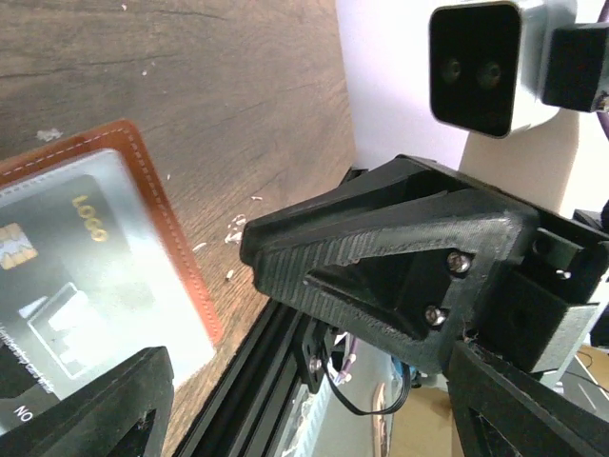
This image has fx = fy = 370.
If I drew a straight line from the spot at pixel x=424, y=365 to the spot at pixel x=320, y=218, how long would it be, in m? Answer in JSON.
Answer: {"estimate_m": 0.064}
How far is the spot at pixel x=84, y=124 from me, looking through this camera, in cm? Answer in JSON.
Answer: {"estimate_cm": 14.5}
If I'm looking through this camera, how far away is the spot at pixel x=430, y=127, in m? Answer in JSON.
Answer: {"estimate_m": 0.587}
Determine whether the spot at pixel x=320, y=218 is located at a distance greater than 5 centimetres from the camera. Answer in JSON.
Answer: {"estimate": true}
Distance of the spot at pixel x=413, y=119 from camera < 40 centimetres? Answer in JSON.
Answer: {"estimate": false}
